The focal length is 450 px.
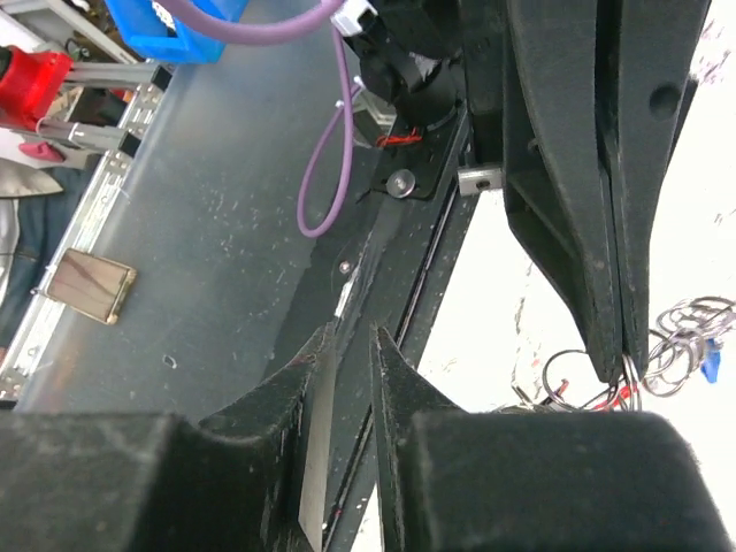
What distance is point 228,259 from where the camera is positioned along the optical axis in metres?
0.533

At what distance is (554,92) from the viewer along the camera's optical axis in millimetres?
123

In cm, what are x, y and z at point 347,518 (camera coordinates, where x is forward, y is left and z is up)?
(38.8, 2.0, -20.7)

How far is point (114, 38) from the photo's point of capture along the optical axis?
5.738 ft

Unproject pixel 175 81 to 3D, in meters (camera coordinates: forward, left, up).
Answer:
(0.692, 0.303, 0.305)

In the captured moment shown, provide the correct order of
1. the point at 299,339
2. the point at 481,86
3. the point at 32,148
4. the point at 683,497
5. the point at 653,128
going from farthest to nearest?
the point at 32,148, the point at 299,339, the point at 481,86, the point at 653,128, the point at 683,497

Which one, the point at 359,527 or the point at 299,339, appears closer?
the point at 359,527

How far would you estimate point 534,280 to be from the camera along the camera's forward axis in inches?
14.82

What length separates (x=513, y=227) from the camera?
7.19 inches

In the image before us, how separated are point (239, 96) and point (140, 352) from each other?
361mm

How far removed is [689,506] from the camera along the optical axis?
3.0 centimetres

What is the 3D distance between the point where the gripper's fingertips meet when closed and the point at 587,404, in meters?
0.259

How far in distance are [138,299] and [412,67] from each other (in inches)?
17.58

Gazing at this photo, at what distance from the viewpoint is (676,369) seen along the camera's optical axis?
316 mm

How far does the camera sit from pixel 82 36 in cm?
176.4

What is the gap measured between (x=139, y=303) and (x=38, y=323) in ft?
0.695

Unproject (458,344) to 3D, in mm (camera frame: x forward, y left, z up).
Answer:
(388, -75, -57)

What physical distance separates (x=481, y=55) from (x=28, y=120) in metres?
0.938

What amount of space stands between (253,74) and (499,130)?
534mm

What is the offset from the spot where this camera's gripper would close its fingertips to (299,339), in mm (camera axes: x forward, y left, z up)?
(308, 66, -42)

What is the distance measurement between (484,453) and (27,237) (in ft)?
3.471

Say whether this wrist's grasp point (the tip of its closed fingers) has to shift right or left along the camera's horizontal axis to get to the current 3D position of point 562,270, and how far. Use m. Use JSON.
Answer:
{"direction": "right", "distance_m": 0.076}

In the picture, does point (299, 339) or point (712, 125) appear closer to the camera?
point (712, 125)

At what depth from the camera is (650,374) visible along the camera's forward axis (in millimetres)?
320

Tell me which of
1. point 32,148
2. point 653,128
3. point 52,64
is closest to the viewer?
point 653,128

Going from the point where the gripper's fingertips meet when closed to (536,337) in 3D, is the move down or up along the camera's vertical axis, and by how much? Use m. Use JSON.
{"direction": "down", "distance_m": 0.028}

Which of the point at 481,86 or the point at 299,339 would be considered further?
the point at 299,339
